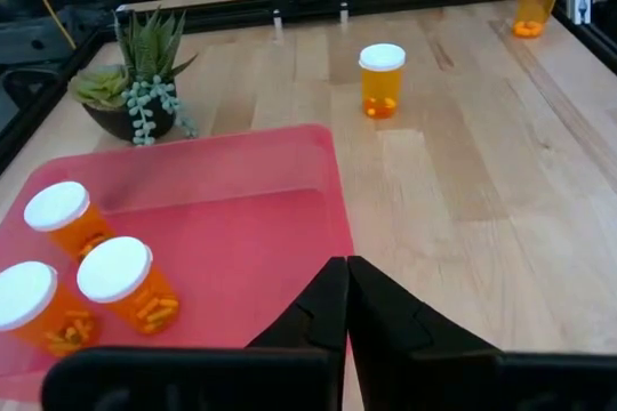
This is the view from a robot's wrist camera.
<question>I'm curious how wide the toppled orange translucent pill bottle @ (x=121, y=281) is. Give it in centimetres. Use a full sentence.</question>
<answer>The physical width of the toppled orange translucent pill bottle @ (x=121, y=281) comes out to 4 cm.</answer>
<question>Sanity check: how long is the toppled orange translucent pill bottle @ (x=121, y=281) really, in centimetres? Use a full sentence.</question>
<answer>The object referred to as the toppled orange translucent pill bottle @ (x=121, y=281) is roughly 7 cm long.</answer>
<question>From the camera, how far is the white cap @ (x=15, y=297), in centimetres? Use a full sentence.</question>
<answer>Seen from the camera, the white cap @ (x=15, y=297) lies at a depth of 23 cm.</answer>
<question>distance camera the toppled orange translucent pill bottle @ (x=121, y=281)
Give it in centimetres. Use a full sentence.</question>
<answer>The z-distance from the camera to the toppled orange translucent pill bottle @ (x=121, y=281) is 23 cm.</answer>
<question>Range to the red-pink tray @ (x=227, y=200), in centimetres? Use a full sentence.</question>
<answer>Relative to the camera, the red-pink tray @ (x=227, y=200) sits at a depth of 35 cm.</answer>
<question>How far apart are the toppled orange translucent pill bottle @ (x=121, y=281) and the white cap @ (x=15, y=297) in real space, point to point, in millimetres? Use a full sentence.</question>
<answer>The estimated distance from the white cap @ (x=15, y=297) to the toppled orange translucent pill bottle @ (x=121, y=281) is 67 mm.</answer>
